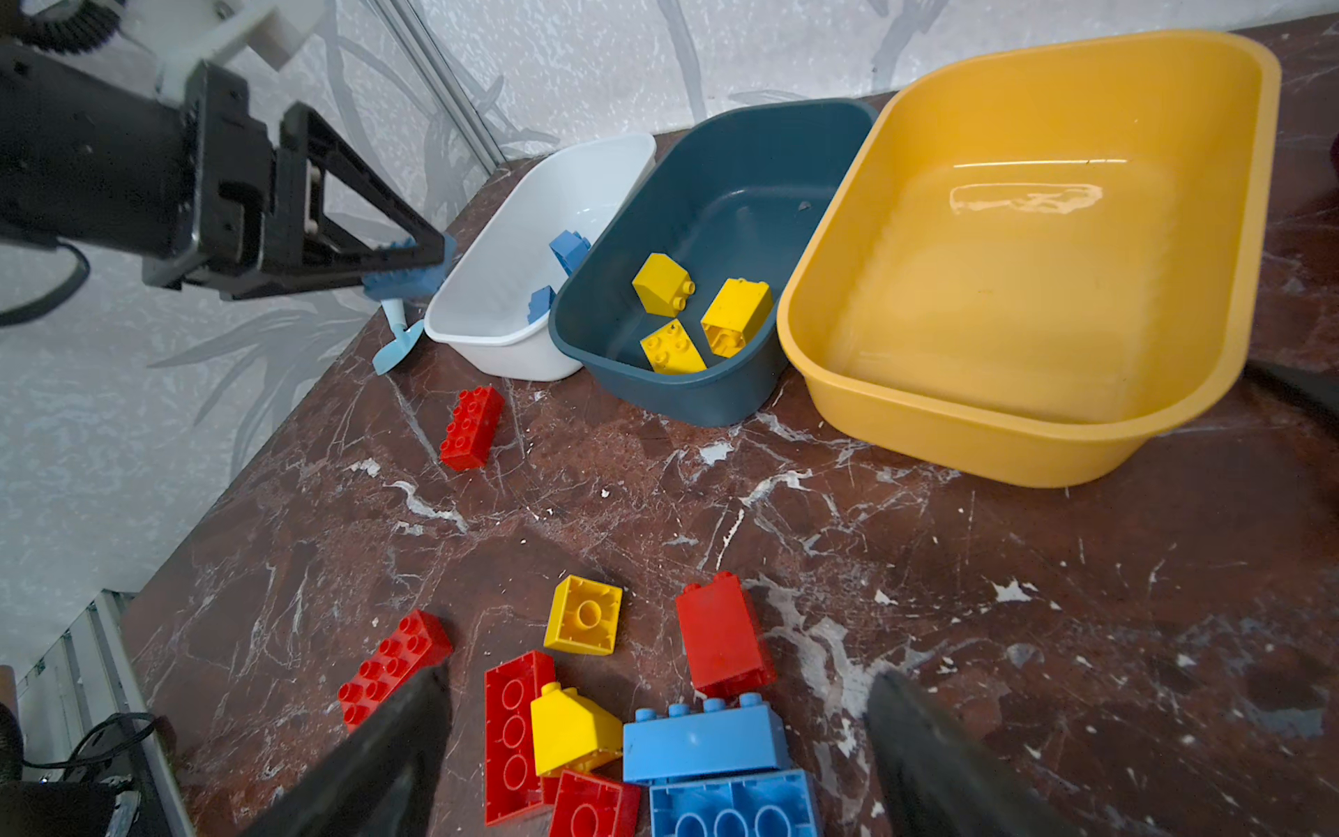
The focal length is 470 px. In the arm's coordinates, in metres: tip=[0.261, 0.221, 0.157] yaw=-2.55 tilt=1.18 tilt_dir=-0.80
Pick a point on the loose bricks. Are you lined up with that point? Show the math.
Loose bricks: pixel (703, 740)
Where the gripper would land, going straight down: (771, 753)
Offset right in the image ≈ -0.026 m
Offset up in the image ≈ 0.006 m
Image right, in the arm's axes = (cos(yaw), sin(yaw)) = (cos(-2.55), sin(-2.55)) = (-0.830, -0.558)
Image up, in the arm's axes = (-sin(yaw), cos(yaw)) = (0.558, -0.830)
Move = offset right * image right + offset up * image up = -0.026 * (-0.830, -0.558) + 0.006 * (0.558, -0.830) = (0.025, 0.010) m
Goal = tip + move = (0.261, 0.221) + (0.025, 0.010) = (0.286, 0.231) m
Length of the move = sqrt(0.025^2 + 0.010^2) = 0.027 m
Lined up (within 0.02 m)? 0.027 >= 0.02, so no
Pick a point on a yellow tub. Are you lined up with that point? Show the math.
Yellow tub: pixel (1026, 197)
Where the gripper would land, going straight down: (771, 753)
Offset right in the image ≈ 0.203 m
Offset up in the image ≈ 0.267 m
Image right, in the arm's axes = (cos(yaw), sin(yaw)) = (cos(-2.55), sin(-2.55)) = (-0.830, -0.558)
Image up, in the arm's axes = (-sin(yaw), cos(yaw)) = (0.558, -0.830)
Move = offset right * image right + offset up * image up = 0.203 * (-0.830, -0.558) + 0.267 * (0.558, -0.830) = (-0.020, -0.335) m
Goal = tip + move = (0.261, 0.221) + (-0.020, -0.335) = (0.241, -0.114) m
Length of the move = sqrt((-0.020)^2 + (-0.335)^2) = 0.336 m
Lined up (within 0.02 m)? 0.336 >= 0.02, so no
